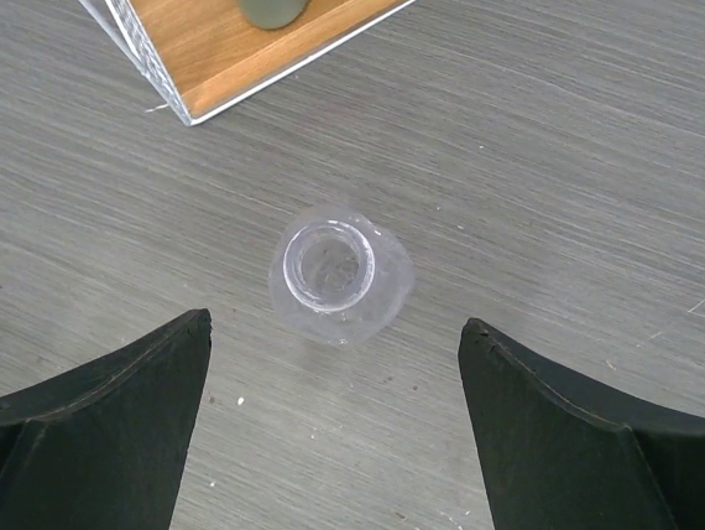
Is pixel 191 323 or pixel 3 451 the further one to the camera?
pixel 191 323

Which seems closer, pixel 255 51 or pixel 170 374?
pixel 170 374

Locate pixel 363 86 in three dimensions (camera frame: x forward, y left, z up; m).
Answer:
(0.380, -0.008, 0.140)

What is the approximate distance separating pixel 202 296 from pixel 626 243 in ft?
1.03

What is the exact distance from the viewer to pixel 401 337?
13.87 inches

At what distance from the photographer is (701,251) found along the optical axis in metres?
0.35

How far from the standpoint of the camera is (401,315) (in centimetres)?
35.4

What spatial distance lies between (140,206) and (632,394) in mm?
389

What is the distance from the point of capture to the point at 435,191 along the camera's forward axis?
0.37m

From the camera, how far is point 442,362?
1.144 ft

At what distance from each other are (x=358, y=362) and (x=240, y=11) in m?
0.28

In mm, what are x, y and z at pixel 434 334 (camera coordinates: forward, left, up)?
(352, -59, -51)

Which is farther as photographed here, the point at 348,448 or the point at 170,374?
the point at 348,448

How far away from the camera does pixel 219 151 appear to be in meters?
0.38

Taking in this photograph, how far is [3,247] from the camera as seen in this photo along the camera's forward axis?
1.228 feet

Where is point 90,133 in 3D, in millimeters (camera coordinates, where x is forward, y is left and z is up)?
(384, 212, 107)

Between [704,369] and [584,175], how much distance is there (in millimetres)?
160

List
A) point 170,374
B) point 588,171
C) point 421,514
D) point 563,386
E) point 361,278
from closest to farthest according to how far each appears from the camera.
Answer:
point 563,386 → point 170,374 → point 361,278 → point 421,514 → point 588,171

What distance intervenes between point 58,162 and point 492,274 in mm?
352

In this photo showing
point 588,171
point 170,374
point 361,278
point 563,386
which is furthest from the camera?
point 588,171

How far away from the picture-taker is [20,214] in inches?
14.85

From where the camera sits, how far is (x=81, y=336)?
0.36 metres

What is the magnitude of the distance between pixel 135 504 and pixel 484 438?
8.2cm
